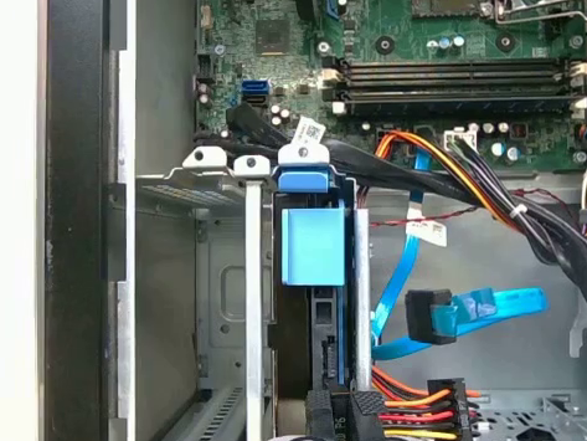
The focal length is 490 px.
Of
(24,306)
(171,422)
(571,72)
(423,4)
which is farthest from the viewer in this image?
(24,306)

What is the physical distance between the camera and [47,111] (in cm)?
15.9

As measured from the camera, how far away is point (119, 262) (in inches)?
6.36

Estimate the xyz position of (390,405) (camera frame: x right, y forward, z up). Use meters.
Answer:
(0.034, 0.170, -0.064)

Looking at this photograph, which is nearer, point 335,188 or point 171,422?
point 335,188

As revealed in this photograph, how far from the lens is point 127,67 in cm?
16.5

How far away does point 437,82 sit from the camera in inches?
11.67

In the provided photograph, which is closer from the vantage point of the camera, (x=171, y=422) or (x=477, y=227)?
(x=171, y=422)

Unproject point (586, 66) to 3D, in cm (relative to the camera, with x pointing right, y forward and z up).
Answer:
(17.0, 27.9, 9.0)

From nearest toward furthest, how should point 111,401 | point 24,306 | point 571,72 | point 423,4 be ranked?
point 111,401 → point 571,72 → point 423,4 → point 24,306

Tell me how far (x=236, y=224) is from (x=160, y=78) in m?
0.112

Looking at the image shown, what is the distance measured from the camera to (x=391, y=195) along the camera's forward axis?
12.38 inches

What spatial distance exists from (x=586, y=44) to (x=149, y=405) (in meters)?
0.322

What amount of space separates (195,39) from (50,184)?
19.0cm

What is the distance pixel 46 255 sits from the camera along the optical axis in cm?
15.7

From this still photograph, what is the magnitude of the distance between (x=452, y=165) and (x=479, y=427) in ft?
0.494

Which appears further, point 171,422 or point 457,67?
point 457,67

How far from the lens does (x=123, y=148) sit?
6.42 inches

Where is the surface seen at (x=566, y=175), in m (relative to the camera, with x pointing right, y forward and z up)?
(0.173, 0.304, 0.028)

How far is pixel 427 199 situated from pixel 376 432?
160mm

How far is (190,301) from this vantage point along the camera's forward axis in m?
0.310

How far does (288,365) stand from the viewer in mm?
171
